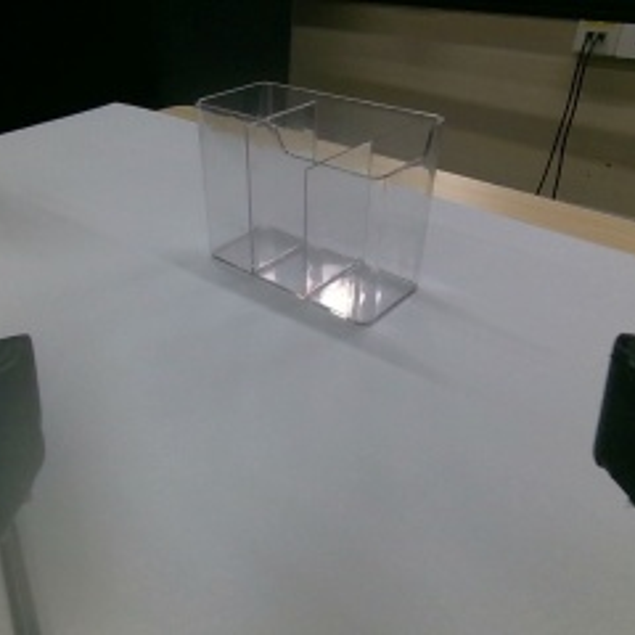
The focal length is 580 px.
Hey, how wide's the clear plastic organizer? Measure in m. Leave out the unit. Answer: 0.132
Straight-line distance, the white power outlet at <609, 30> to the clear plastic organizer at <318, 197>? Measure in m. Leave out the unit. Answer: 1.255
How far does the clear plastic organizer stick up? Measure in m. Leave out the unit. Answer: 0.097
